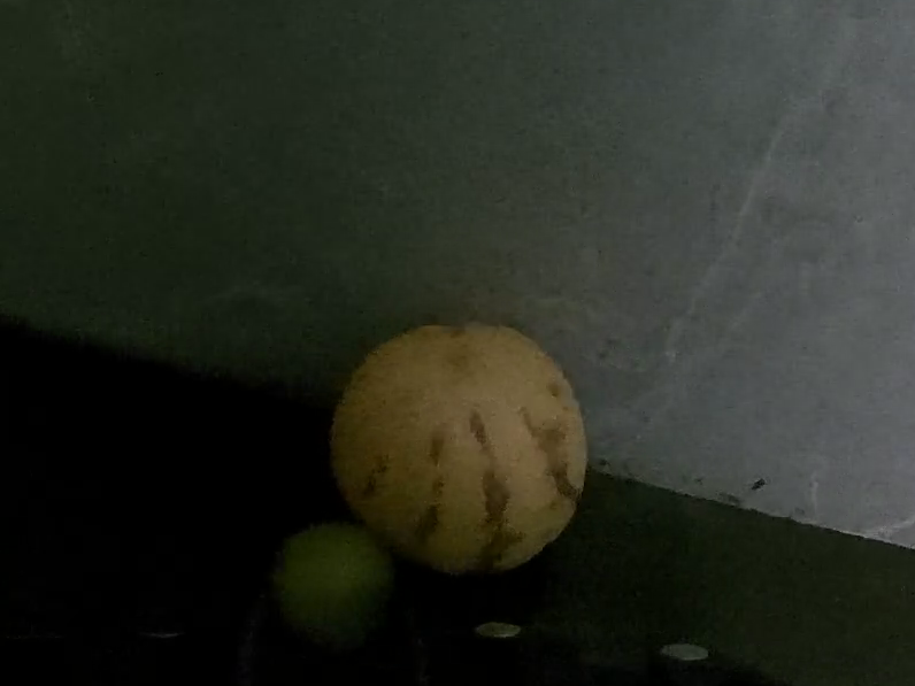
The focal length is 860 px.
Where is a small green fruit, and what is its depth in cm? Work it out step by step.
Location: (331, 580)
Edges: (276, 567), (388, 599)
Size in the image = √((388 − 276)² + (599 − 567)²) = 116 px
True size ≈ 2.0 cm
Depth = focal length × true size ÷ size in the image = 860 × 2.0 ÷ 116 = 14.8 cm
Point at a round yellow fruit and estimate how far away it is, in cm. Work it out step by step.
Location: (459, 446)
Edges: (331, 449), (586, 449)
Size in the image = 586 − 331 = 255 px
True size ≈ 4.9 cm
Depth = focal length × true size ÷ size in the image = 860 × 4.9 ÷ 255 = 16.5 cm
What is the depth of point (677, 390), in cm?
18.0
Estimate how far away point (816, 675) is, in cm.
15.7
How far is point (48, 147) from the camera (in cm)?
19.5
